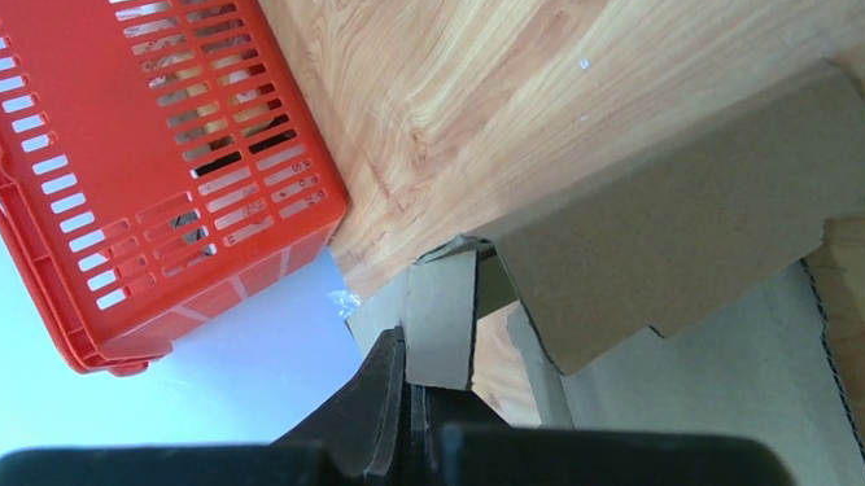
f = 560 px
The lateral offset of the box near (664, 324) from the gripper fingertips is 5.0cm right.
